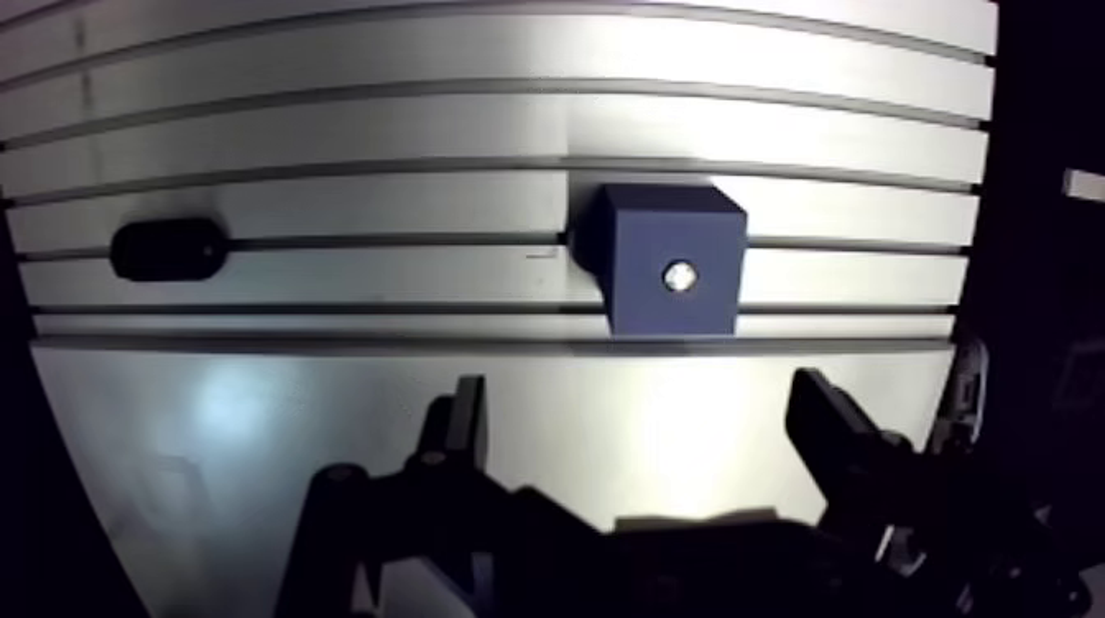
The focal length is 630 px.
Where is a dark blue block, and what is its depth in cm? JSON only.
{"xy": [658, 225], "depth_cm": 32.4}
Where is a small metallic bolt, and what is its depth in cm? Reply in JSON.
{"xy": [681, 275], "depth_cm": 33.3}
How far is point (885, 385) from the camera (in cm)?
43.2
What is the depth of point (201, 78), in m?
0.352
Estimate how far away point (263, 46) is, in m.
0.345
